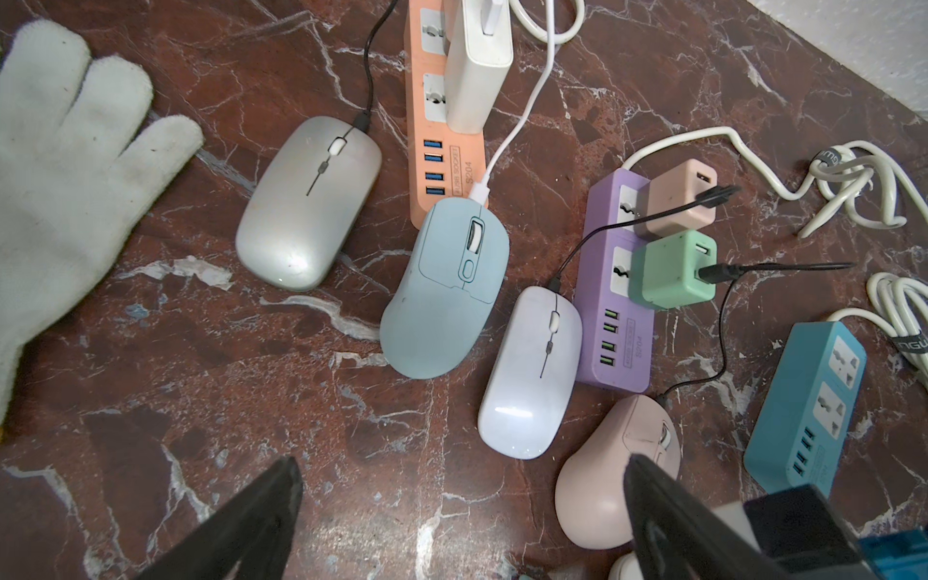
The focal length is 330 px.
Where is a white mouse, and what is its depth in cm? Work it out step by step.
Pixel: (533, 375)
Opposite edges: (496, 362), (572, 387)
Span in the image = sqrt((572 - 496)**2 + (387 - 362)**2) = 80 px
Physical span ~ 5.6 cm
Depth = focal length * physical span / span in the image = 330 * 5.6 / 80 = 23.1 cm
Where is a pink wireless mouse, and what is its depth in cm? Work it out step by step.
Pixel: (636, 427)
Opposite edges: (570, 540), (664, 409)
Span in the image = sqrt((664 - 570)**2 + (540 - 409)**2) = 161 px
Physical span ~ 11.0 cm
Depth = focal length * physical span / span in the image = 330 * 11.0 / 161 = 22.5 cm
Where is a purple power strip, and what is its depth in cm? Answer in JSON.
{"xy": [616, 321], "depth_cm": 23.3}
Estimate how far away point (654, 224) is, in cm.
22.9
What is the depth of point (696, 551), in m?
0.066
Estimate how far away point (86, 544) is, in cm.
16.1
